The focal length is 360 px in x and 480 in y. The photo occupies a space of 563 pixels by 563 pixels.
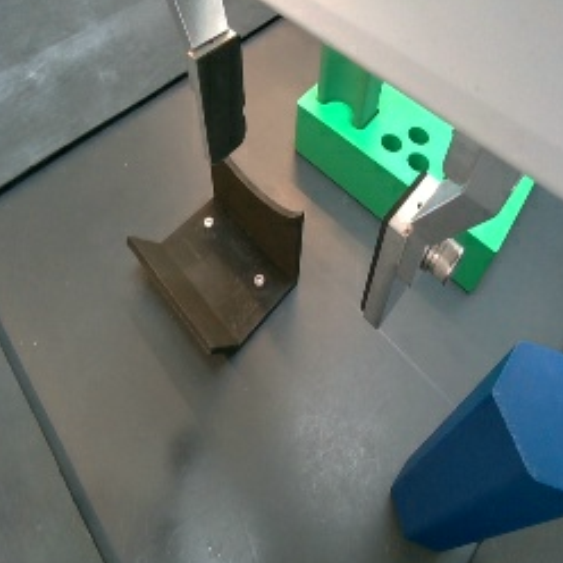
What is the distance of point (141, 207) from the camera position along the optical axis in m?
0.382

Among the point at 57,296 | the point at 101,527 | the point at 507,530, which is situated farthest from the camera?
the point at 57,296

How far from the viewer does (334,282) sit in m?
0.346

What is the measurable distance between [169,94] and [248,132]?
0.124 meters

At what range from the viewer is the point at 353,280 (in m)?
0.348

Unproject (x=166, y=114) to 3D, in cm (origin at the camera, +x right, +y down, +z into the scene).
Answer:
(-14.7, -16.1, 45.1)

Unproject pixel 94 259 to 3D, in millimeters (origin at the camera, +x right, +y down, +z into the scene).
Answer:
(-188, -16, 351)

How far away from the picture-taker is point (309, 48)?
524 mm

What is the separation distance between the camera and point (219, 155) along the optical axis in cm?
16.6

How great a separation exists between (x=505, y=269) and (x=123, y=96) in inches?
18.33

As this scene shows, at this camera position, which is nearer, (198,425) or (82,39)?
(198,425)

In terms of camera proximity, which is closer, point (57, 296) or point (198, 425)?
point (198, 425)

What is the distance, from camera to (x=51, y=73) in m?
0.405

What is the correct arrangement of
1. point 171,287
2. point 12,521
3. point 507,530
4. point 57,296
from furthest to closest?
1. point 57,296
2. point 171,287
3. point 12,521
4. point 507,530

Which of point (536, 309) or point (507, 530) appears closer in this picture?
point (507, 530)

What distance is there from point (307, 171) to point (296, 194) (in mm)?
31

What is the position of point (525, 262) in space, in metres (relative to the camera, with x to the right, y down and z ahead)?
(0.250, -0.015, 0.362)

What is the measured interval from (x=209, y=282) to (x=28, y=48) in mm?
302

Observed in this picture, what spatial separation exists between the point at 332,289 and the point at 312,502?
0.145m

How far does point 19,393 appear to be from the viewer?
27.6cm

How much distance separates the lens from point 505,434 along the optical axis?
0.459ft

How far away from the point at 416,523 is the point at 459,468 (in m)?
0.075

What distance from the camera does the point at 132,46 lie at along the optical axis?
448mm
